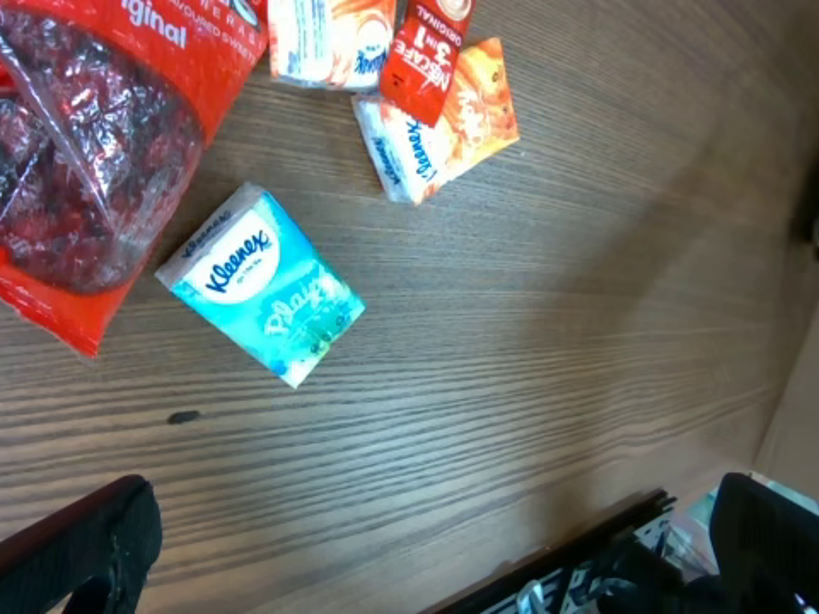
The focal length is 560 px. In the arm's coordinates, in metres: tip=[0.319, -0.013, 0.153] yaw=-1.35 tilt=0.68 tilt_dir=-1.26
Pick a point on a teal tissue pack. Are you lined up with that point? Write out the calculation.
Teal tissue pack: pixel (248, 273)
Spot straight below the gripper: (182, 277)
Offset right in the image ≈ 0.022 m
Offset up in the image ≈ -0.002 m
Image right, in the arm's axes = (cos(yaw), sin(yaw)) = (cos(-1.35), sin(-1.35)) = (0.219, -0.976)
Image up, in the arm's axes = (-sin(yaw), cos(yaw)) = (0.976, 0.219)
Move = offset right * image right + offset up * image up = 0.022 * (0.219, -0.976) + (-0.002) * (0.976, 0.219) = (0.003, -0.022) m
Target = tip + move = (0.319, -0.013) + (0.003, -0.022) = (0.322, -0.035) m
Distance to move = sqrt(0.003^2 + (-0.022)^2) = 0.022 m
Lined up (within 0.02 m)? 0.022 >= 0.02, so no
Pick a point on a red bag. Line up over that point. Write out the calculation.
Red bag: pixel (62, 96)
Spot straight below the gripper: (182, 277)
Offset right in the image ≈ -0.028 m
Offset up in the image ≈ 0.063 m
Image right, in the arm's axes = (cos(yaw), sin(yaw)) = (cos(-1.35), sin(-1.35)) = (0.219, -0.976)
Image up, in the arm's axes = (-sin(yaw), cos(yaw)) = (0.976, 0.219)
Move = offset right * image right + offset up * image up = -0.028 * (0.219, -0.976) + 0.063 * (0.976, 0.219) = (0.055, 0.041) m
Target = tip + move = (0.319, -0.013) + (0.055, 0.041) = (0.374, 0.028) m
Distance to move = sqrt(0.055^2 + 0.041^2) = 0.069 m
Lined up before the move (within 0.02 m)? 0.069 >= 0.02, so no
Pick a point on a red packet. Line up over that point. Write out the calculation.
Red packet: pixel (418, 75)
Spot straight below the gripper: (182, 277)
Offset right in the image ≈ 0.101 m
Offset up in the image ≈ 0.067 m
Image right, in the arm's axes = (cos(yaw), sin(yaw)) = (cos(-1.35), sin(-1.35)) = (0.219, -0.976)
Image up, in the arm's axes = (-sin(yaw), cos(yaw)) = (0.976, 0.219)
Move = offset right * image right + offset up * image up = 0.101 * (0.219, -0.976) + 0.067 * (0.976, 0.219) = (0.088, -0.084) m
Target = tip + move = (0.319, -0.013) + (0.088, -0.084) = (0.407, -0.097) m
Distance to move = sqrt(0.088^2 + (-0.084)^2) = 0.122 m
Lined up before the move (within 0.02 m)? 0.122 >= 0.02, so no
